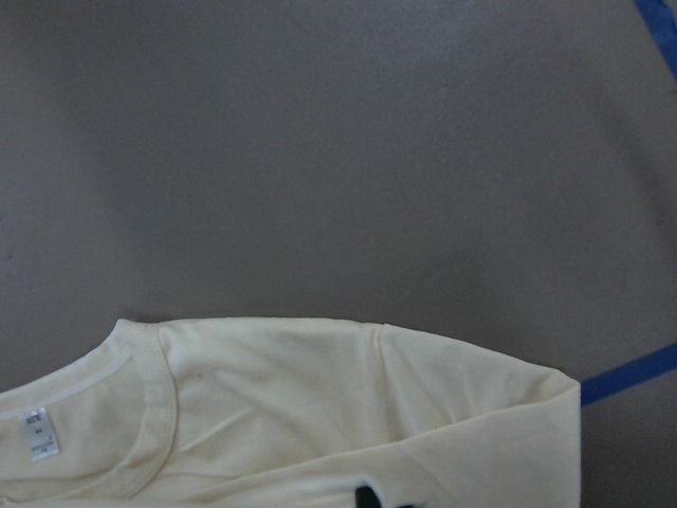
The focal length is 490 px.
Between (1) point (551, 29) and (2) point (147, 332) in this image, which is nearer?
(1) point (551, 29)

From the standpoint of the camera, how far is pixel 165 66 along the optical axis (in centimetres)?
23.9

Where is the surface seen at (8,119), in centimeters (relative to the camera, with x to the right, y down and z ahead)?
(-17.8, -7.2, 26.2)

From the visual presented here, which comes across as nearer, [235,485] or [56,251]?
[235,485]

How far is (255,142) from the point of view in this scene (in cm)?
23.1

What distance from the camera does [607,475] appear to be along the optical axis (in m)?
0.209

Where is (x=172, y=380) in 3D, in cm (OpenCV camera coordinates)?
(-8.2, 6.3, 24.1)

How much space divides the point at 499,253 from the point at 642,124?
0.075m

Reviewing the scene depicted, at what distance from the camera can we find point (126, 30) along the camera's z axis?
0.796ft

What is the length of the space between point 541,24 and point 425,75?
0.164 ft

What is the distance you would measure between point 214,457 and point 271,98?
0.174 meters

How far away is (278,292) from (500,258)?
103 mm

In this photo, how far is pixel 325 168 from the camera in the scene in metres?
0.225

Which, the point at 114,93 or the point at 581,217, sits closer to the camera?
the point at 581,217

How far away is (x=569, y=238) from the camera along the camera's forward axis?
8.09 inches

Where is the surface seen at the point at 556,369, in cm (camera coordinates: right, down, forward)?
(9.3, 5.1, 21.0)

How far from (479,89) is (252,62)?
0.343 feet

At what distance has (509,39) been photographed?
205mm

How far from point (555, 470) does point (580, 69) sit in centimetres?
16.8

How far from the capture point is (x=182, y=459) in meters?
0.243

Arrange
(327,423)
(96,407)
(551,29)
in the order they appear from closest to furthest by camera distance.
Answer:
1. (551,29)
2. (327,423)
3. (96,407)

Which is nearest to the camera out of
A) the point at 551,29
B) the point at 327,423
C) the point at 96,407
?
the point at 551,29

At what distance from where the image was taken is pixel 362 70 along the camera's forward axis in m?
0.219
